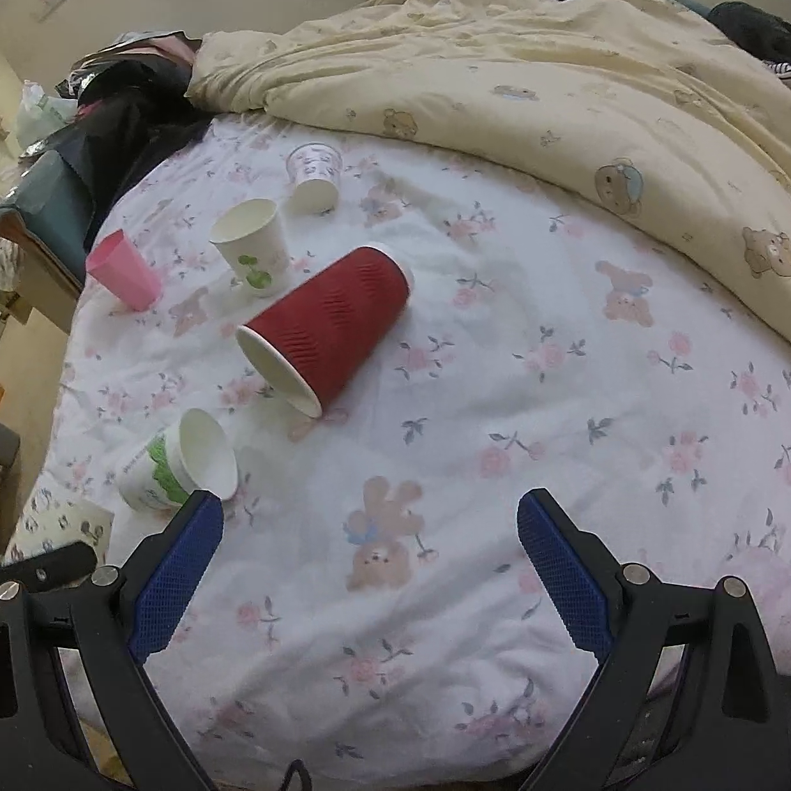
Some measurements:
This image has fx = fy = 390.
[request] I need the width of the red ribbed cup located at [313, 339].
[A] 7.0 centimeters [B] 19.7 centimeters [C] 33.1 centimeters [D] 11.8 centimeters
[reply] [A]
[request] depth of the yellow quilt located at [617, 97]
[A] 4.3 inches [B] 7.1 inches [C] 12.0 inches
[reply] [C]
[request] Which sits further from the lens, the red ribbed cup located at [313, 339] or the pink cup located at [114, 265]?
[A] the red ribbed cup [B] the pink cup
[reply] [B]
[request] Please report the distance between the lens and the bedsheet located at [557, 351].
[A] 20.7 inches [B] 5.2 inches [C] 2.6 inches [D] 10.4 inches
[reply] [D]
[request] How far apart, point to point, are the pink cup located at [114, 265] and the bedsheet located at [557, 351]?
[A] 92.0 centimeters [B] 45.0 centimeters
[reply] [B]
